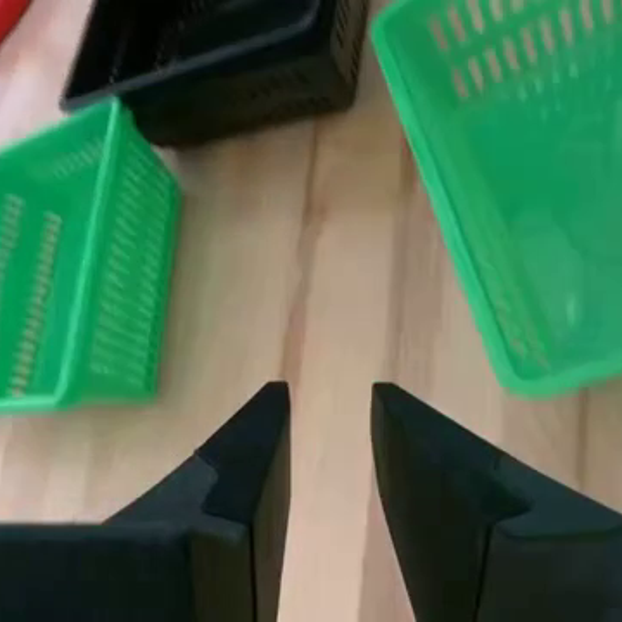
Considering the green basket at (50, 336) and the black basket at (223, 68), the one nearest the gripper tips turns out to be the black basket.
